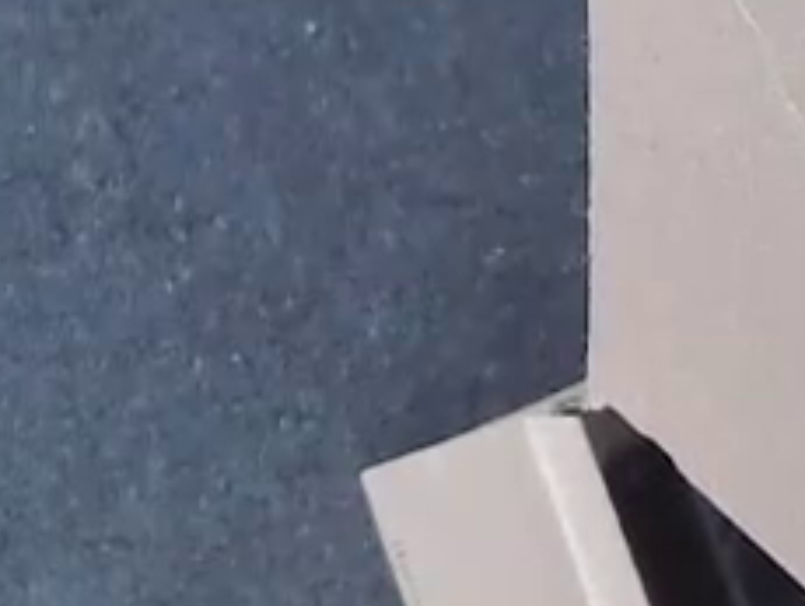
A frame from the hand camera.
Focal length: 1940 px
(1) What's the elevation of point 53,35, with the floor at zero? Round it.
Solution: Its height is 0in.
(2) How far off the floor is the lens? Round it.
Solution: It's 11in up.
